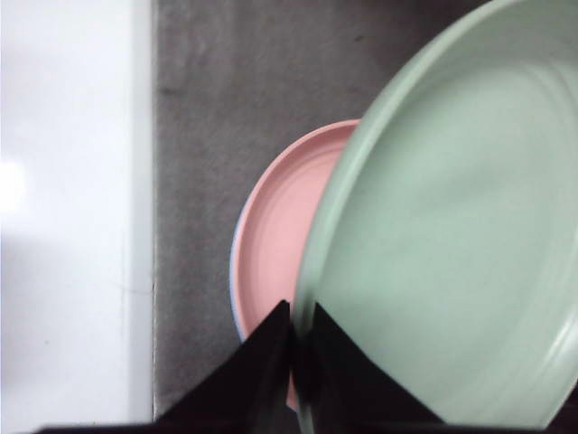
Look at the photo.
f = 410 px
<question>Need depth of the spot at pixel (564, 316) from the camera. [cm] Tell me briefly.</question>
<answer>The depth at the spot at pixel (564, 316) is 20.5 cm.</answer>
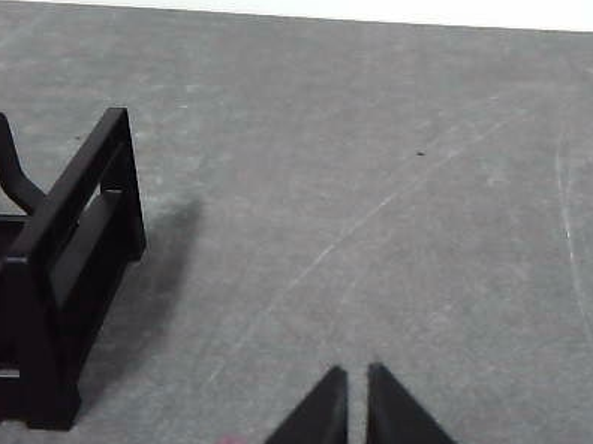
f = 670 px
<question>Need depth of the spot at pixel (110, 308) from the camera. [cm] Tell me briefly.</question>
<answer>The depth at the spot at pixel (110, 308) is 31.8 cm.</answer>
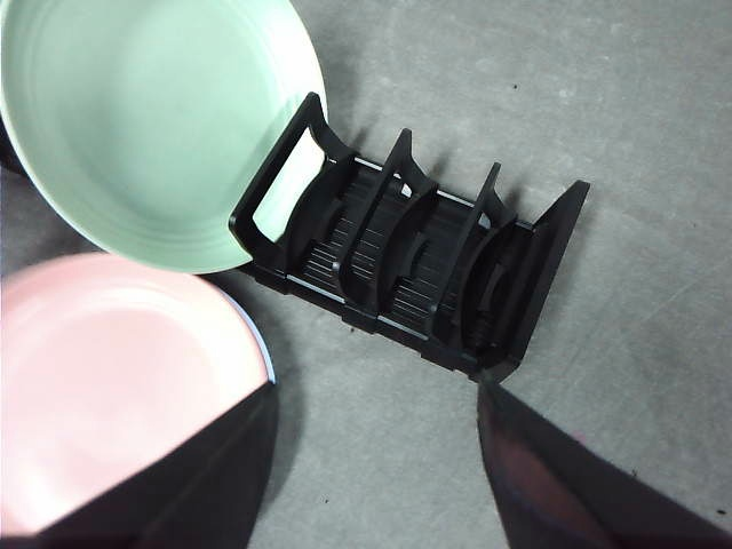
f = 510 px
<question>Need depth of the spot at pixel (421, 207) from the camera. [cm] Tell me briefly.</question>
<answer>The depth at the spot at pixel (421, 207) is 35.3 cm.</answer>
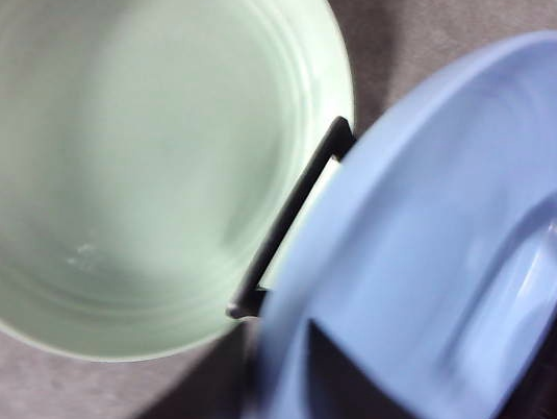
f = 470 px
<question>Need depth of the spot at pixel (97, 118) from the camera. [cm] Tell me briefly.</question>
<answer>The depth at the spot at pixel (97, 118) is 20.3 cm.</answer>
